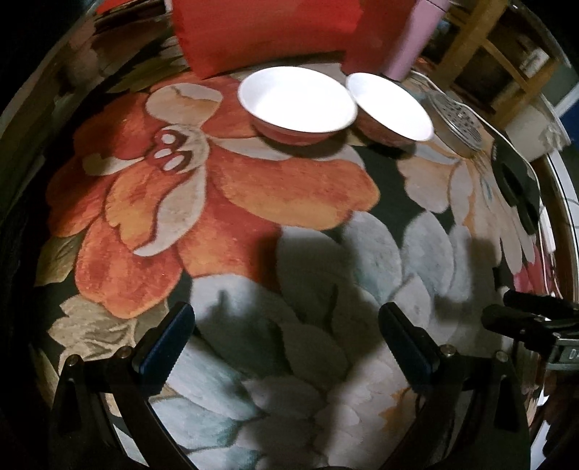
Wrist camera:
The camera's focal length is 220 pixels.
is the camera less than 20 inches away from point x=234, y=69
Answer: Yes.
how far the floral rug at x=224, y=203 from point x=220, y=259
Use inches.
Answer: Roughly 1.9 inches.
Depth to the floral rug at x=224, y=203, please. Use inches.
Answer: It's roughly 7.2 inches from the lens.
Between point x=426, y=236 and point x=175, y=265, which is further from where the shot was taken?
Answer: That would be point x=426, y=236.
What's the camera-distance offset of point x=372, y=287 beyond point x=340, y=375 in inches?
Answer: By about 1.0 inches.
